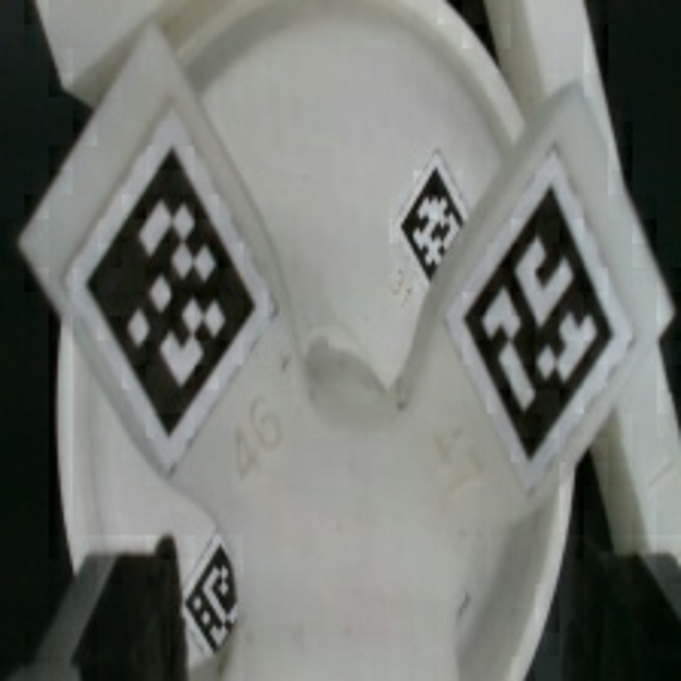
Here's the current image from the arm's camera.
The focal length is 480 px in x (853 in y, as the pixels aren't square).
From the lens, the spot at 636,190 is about 20.9 centimeters away.
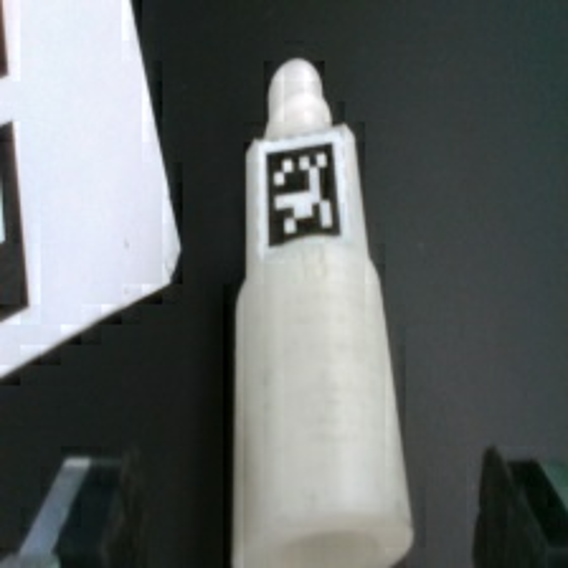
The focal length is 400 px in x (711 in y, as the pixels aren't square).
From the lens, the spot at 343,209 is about 10.5 centimeters away.
